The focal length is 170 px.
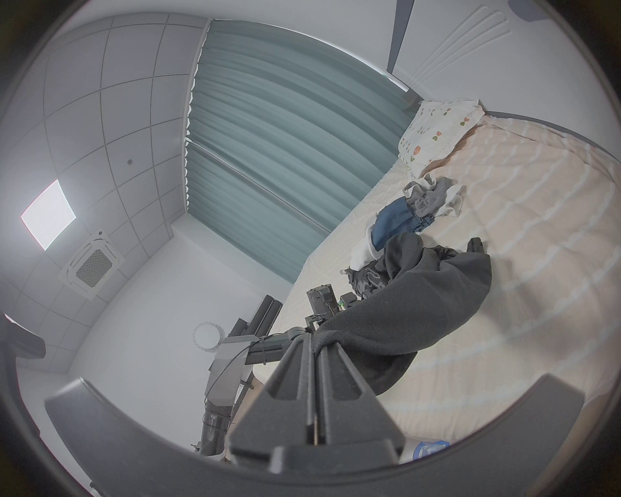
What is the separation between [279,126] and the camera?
4.836 ft

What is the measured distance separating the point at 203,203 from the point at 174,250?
123.5 cm

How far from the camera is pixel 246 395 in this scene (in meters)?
2.183

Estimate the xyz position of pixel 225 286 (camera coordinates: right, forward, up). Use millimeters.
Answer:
(-1654, 3010, -730)

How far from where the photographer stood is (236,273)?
2.972 metres

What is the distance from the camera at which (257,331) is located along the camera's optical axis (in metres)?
2.634

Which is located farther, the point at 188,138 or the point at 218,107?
the point at 188,138

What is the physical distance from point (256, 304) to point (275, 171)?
2.451 m

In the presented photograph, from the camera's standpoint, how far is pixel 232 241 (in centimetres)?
310.0

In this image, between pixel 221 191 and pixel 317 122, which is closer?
pixel 317 122

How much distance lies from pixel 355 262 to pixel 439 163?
20.42 inches

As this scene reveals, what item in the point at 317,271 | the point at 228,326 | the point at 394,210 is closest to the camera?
the point at 394,210

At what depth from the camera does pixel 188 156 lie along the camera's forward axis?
81.13 inches

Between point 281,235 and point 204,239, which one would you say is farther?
point 204,239

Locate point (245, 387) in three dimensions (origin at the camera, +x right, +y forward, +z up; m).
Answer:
(-1.081, 2.213, -2.334)

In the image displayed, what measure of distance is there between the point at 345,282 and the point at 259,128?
70.91 inches

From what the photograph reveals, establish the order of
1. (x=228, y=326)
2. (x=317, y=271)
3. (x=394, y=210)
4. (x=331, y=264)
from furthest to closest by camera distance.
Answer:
(x=228, y=326)
(x=317, y=271)
(x=331, y=264)
(x=394, y=210)

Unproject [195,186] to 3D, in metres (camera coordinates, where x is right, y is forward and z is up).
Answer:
(-1.975, 2.446, 1.067)

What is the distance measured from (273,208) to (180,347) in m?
2.840

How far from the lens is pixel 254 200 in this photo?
7.351 feet

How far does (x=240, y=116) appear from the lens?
1485mm

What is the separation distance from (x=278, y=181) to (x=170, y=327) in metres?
3.033

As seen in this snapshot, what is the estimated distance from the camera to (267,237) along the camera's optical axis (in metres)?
2.682
